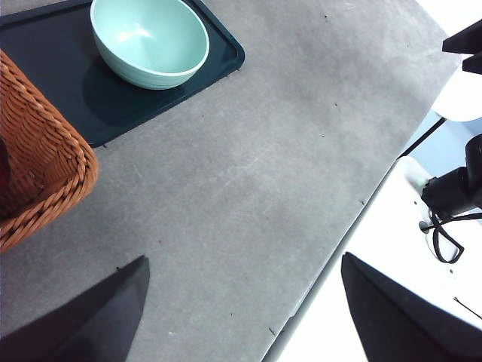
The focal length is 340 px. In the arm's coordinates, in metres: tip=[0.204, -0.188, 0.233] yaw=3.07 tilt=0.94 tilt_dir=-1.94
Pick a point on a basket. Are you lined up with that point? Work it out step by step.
Basket: at (38, 170)
Where the gripper would land if lowered vertically: (156, 333)
Error right in the picture ≈ -0.118 m
Error up in the picture ≈ 0.119 m
Picture right, in the arm's axes = (cos(yaw), sin(yaw)) = (cos(3.07), sin(3.07)) = (-0.997, 0.072)
Picture up, in the arm's axes = (-sin(yaw), cos(yaw)) = (-0.072, -0.997)
Move = error right · picture right + error up · picture up = -0.118 · (-0.997, 0.072) + 0.119 · (-0.072, -0.997) = (0.109, -0.127) m
Goal = tip + move = (0.204, -0.188) + (0.109, -0.127) = (0.313, -0.315) m
Distance to move = √(0.109² + (-0.127)²) = 0.167 m
Lined up (within 0.02 m)? 0.167 ≥ 0.02, so no
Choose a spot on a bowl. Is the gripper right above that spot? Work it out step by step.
Bowl: at (149, 41)
Where the gripper would land if lowered vertically: (156, 333)
Error right in the picture ≈ -0.053 m
Error up in the picture ≈ 0.317 m
Picture right, in the arm's axes = (cos(yaw), sin(yaw)) = (cos(3.07), sin(3.07)) = (-0.997, 0.072)
Picture up, in the arm's axes = (-sin(yaw), cos(yaw)) = (-0.072, -0.997)
Move = error right · picture right + error up · picture up = -0.053 · (-0.997, 0.072) + 0.317 · (-0.072, -0.997) = (0.030, -0.320) m
Goal = tip + move = (0.204, -0.188) + (0.030, -0.320) = (0.234, -0.508) m
Distance to move = √(0.030² + (-0.320)²) = 0.321 m
Lined up (within 0.02 m)? 0.321 ≥ 0.02, so no
